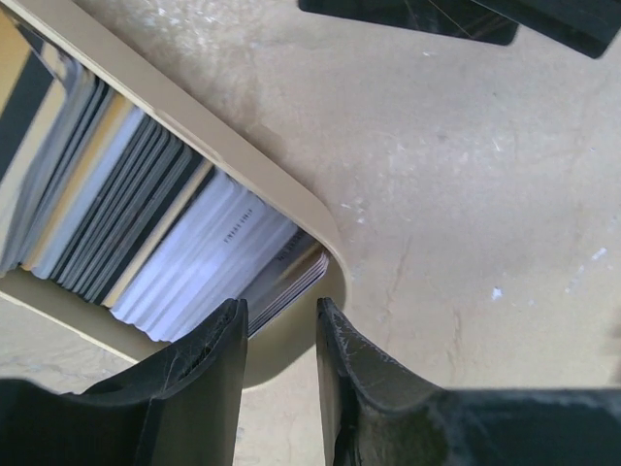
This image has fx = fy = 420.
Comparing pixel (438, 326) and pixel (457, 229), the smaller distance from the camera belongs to pixel (457, 229).
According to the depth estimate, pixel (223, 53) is 15.9 centimetres from the camera.
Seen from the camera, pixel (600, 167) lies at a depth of 19.2 centimetres.
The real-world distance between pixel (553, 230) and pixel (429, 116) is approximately 9.1 centimetres.
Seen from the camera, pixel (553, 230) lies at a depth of 20.8 centimetres.
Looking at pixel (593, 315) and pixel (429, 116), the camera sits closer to pixel (429, 116).
